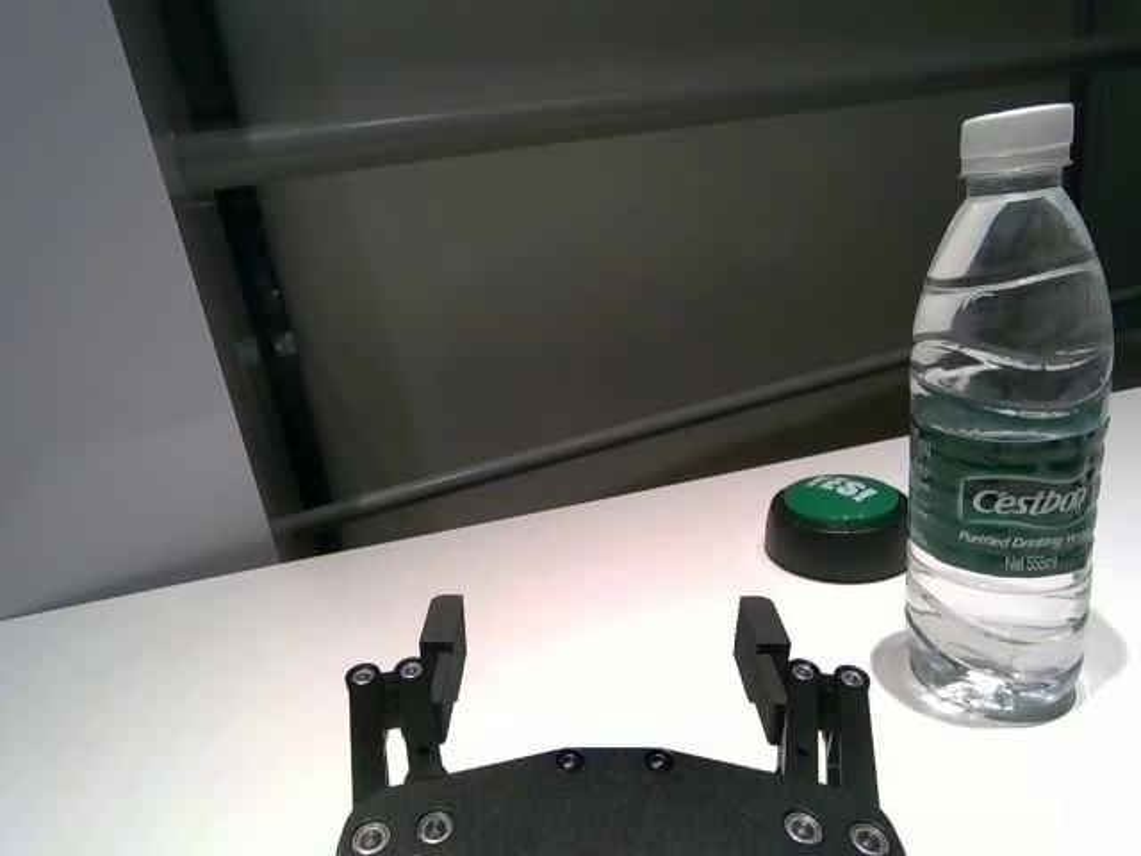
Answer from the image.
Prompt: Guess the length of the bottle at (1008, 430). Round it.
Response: around 23 cm

